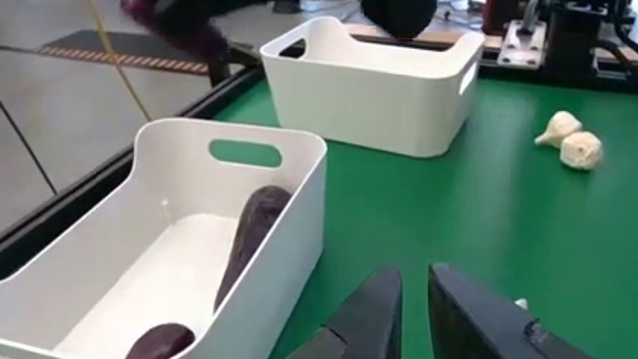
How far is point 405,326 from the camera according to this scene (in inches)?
11.50

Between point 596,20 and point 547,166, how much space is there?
0.740 feet

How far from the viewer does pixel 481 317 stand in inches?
2.90

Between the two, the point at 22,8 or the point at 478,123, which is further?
the point at 22,8

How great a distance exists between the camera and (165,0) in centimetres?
23.0

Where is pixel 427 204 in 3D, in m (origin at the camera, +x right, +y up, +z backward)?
(0.088, -0.021, -0.394)

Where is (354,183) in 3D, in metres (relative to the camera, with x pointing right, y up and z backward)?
(0.031, -0.004, -0.429)

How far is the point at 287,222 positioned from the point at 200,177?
0.133 meters

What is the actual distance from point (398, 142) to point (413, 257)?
0.464 ft

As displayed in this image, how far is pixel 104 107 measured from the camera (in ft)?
9.338

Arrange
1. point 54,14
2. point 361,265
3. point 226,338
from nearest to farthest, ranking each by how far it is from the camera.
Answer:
point 226,338, point 361,265, point 54,14

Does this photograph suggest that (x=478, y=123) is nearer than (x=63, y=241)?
No

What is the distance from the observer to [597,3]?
1.716ft

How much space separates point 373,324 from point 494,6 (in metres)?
3.623

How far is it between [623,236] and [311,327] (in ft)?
0.779

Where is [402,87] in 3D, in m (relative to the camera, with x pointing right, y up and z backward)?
(0.071, 0.077, -0.415)

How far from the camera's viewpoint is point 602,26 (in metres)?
0.568

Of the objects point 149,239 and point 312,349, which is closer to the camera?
point 312,349

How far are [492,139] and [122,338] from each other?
362 mm

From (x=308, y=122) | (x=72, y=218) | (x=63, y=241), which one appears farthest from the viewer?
(x=308, y=122)

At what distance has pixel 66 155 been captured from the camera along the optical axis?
2.410 metres

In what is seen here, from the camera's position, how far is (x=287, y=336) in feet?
0.967

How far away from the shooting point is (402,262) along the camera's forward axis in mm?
339
